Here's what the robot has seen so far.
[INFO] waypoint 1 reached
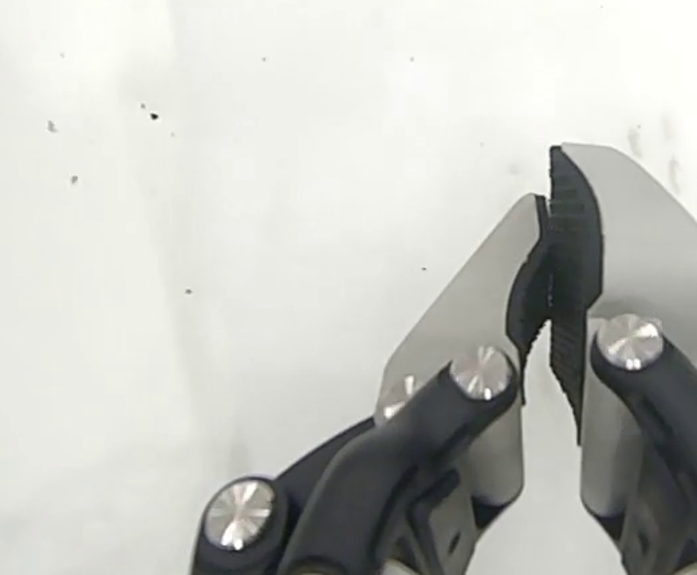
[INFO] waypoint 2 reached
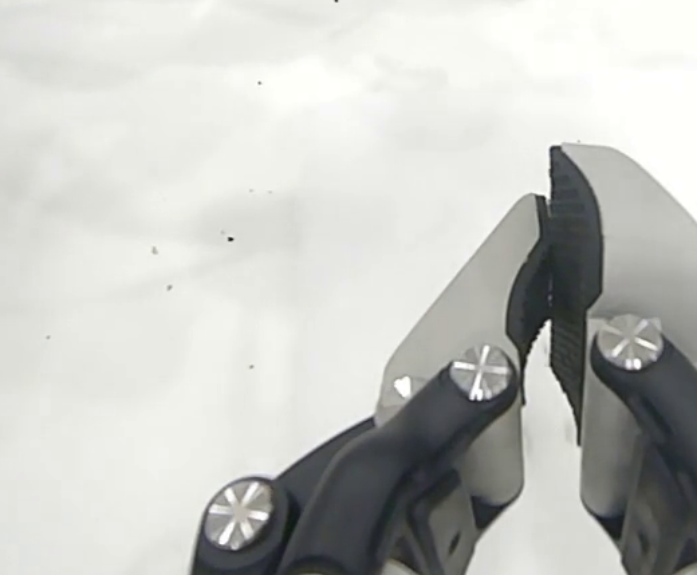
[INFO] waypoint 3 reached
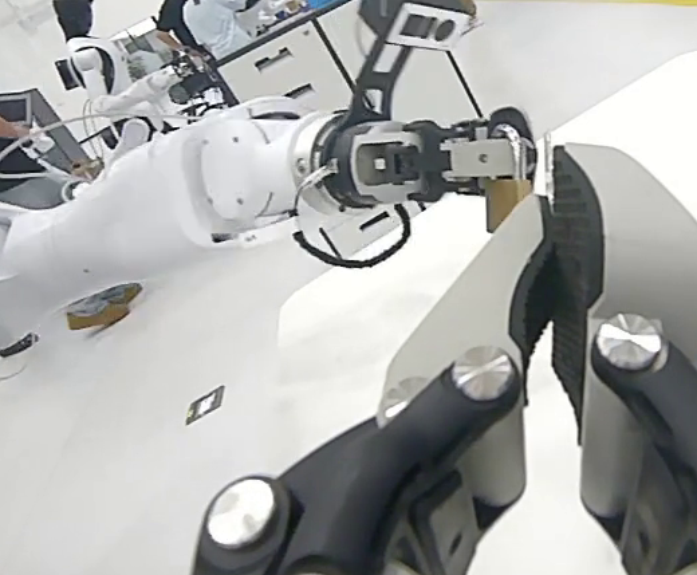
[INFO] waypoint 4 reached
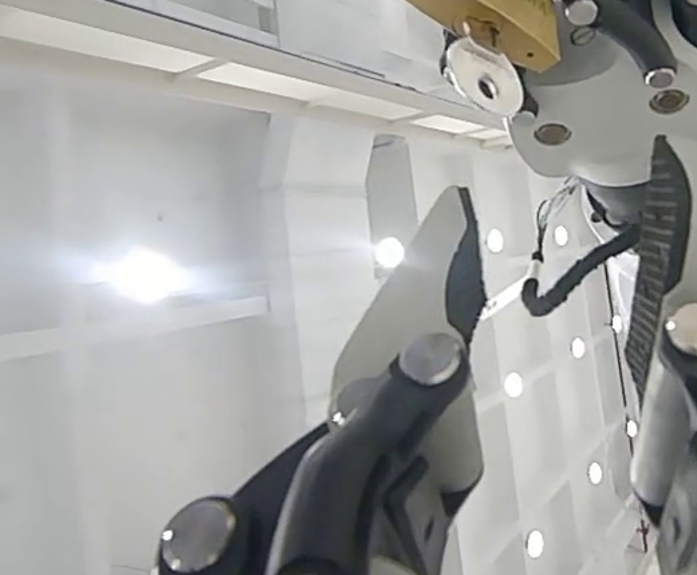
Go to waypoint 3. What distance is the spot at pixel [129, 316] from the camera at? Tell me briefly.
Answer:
The spot at pixel [129, 316] sits about 4180mm away.
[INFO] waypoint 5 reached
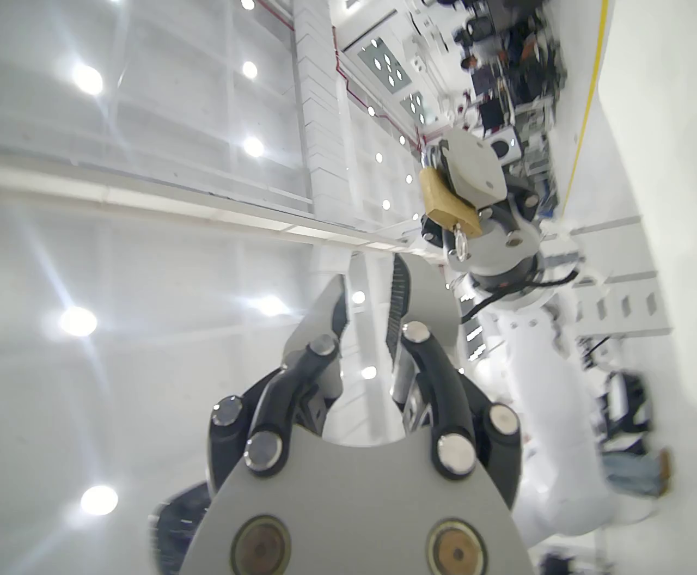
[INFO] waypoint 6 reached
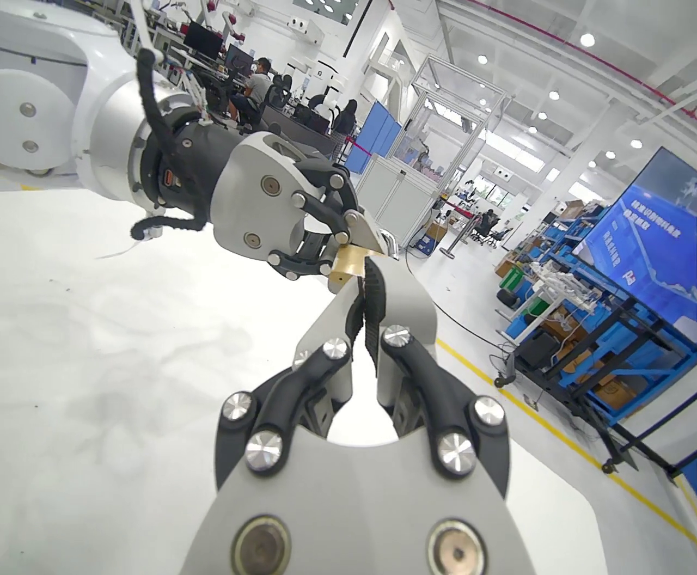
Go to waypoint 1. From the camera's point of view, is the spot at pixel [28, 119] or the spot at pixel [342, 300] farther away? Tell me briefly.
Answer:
The spot at pixel [28, 119], by depth.
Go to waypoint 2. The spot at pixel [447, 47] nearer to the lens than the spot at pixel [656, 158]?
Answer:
Nope
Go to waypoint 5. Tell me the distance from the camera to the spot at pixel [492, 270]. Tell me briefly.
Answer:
Its depth is about 254mm.
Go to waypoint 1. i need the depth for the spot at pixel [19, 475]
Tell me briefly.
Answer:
186mm, roughly.
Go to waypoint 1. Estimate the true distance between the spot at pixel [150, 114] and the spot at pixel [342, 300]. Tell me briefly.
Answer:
Close to 79mm.
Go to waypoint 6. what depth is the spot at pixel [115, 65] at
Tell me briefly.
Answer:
The camera is 168mm from the spot at pixel [115, 65].
